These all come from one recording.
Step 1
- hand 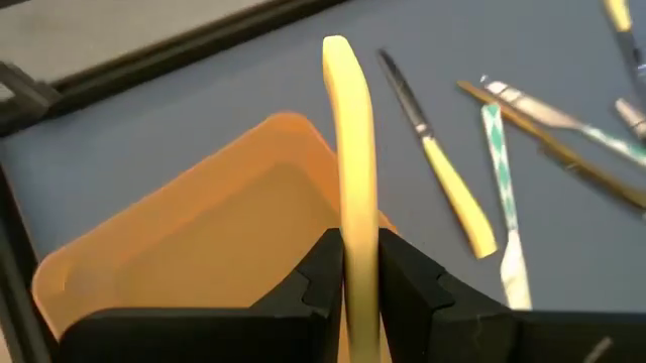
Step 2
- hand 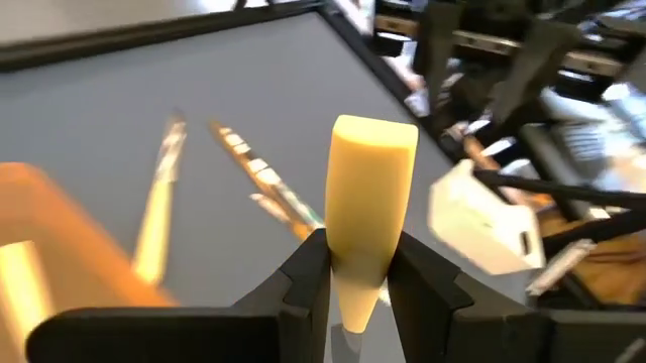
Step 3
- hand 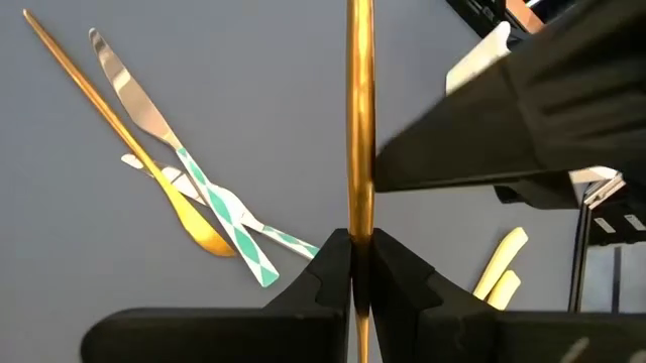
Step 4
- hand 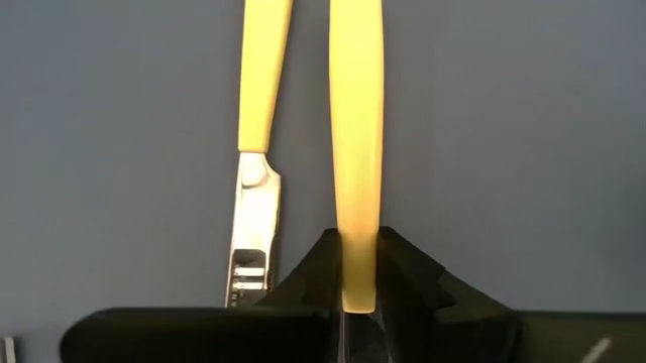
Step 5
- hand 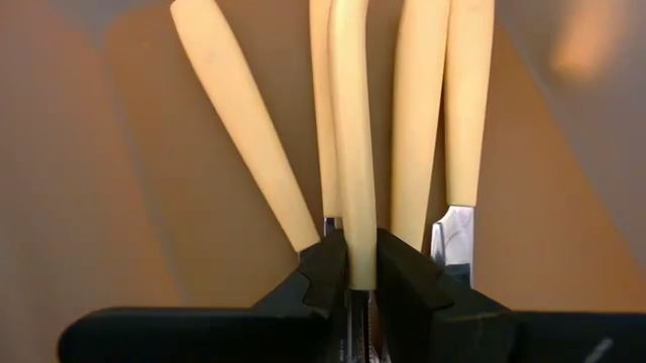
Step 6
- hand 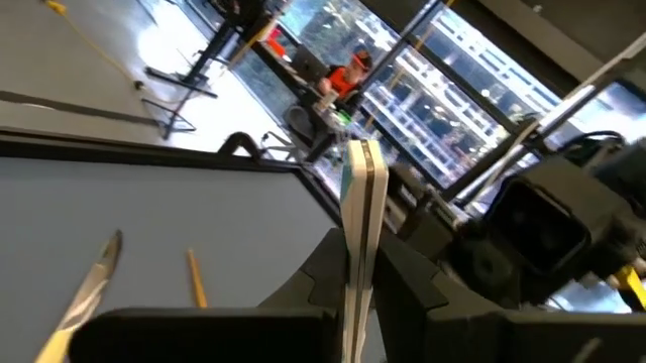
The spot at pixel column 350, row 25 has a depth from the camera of 351 centimetres.
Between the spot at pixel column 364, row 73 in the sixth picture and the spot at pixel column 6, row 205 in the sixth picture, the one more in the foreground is the spot at pixel column 6, row 205 in the sixth picture.
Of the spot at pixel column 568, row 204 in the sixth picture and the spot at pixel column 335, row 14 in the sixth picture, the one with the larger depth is the spot at pixel column 335, row 14 in the sixth picture.
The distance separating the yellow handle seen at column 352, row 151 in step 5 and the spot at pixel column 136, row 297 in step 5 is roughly 9 centimetres.
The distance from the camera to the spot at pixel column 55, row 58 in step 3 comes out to 22 centimetres.
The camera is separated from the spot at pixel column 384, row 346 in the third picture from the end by 10 centimetres.
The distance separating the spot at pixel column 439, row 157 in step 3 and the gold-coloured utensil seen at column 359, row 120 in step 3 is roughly 2 centimetres.
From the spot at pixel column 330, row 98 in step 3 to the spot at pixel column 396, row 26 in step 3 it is 15 centimetres.
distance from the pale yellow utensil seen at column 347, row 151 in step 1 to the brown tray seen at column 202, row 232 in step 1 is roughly 19 centimetres
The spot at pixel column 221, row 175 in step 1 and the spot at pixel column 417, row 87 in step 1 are 20 centimetres apart.
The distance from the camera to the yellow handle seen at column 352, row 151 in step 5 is 10 centimetres.
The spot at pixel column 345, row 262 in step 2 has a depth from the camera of 9 centimetres.
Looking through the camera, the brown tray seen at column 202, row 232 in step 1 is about 25 centimetres away.
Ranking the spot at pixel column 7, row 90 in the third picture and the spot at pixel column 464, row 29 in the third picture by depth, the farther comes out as the spot at pixel column 464, row 29 in the third picture.
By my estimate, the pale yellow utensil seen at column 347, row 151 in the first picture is 10 centimetres from the camera.
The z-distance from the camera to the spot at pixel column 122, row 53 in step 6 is 248 centimetres.
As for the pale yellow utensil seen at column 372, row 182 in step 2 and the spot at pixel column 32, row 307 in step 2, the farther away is the spot at pixel column 32, row 307 in step 2.
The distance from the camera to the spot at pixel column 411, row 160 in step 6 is 340 centimetres.
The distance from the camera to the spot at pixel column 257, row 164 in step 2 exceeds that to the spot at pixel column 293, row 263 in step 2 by 34 centimetres.
